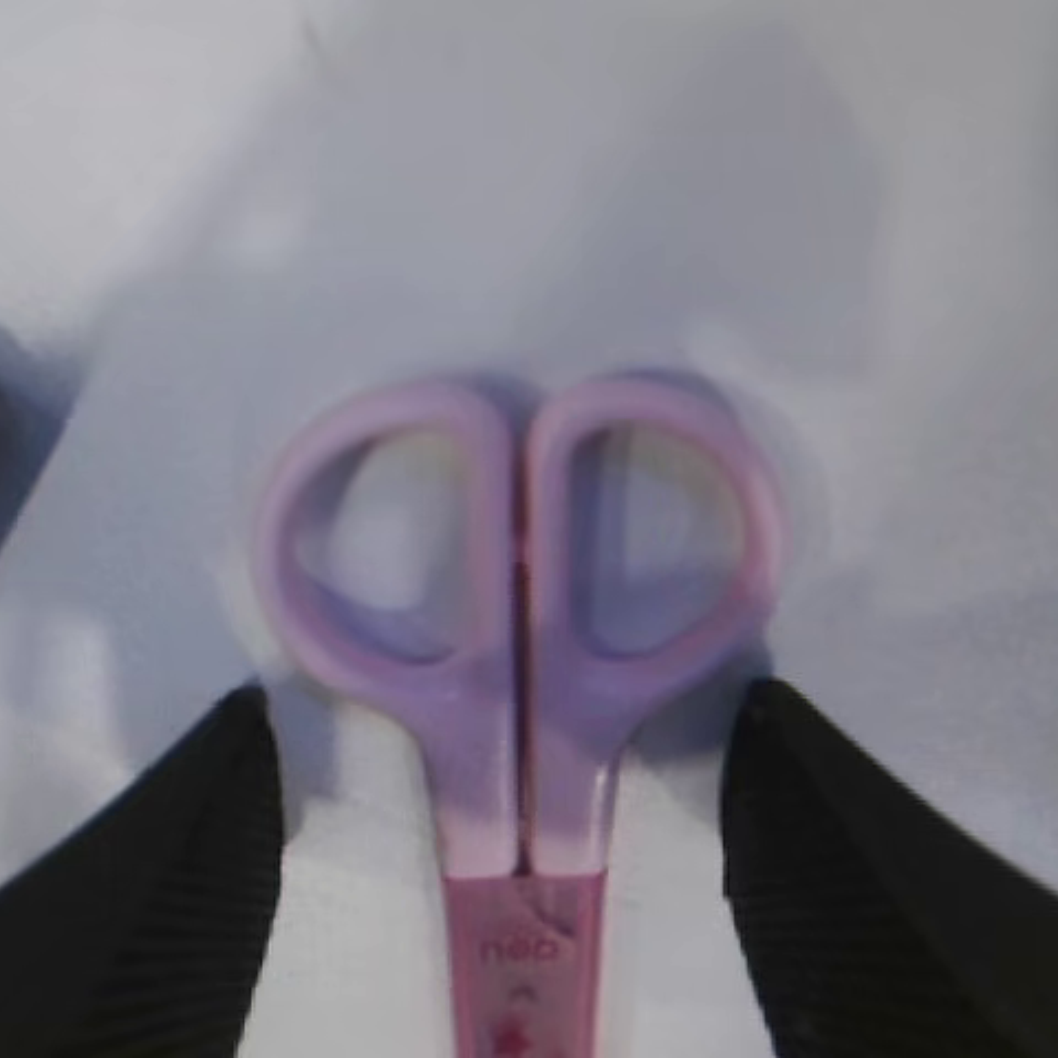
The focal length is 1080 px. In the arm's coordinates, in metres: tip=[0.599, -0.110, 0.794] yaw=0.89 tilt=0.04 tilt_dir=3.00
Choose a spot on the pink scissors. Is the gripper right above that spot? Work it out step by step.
Pink scissors: at (523, 640)
Spot straight below the gripper: (497, 713)
Offset right in the picture ≈ 0.003 m
Offset up in the picture ≈ 0.011 m
Picture right, in the arm's axes = (cos(yaw), sin(yaw)) = (cos(0.89), sin(0.89)) = (0.629, 0.777)
Picture up, in the arm's axes = (-sin(yaw), cos(yaw)) = (-0.777, 0.629)
Move = offset right × picture right + offset up × picture up = 0.003 × (0.629, 0.777) + 0.011 × (-0.777, 0.629) = (-0.007, 0.009) m
New position = tip + move = (0.599, -0.110) + (-0.007, 0.009) = (0.592, -0.101) m
Length of the move = √((-0.007)² + 0.009²) = 0.011 m
Lined up (within 0.02 m)? 0.011 < 0.02, so yes
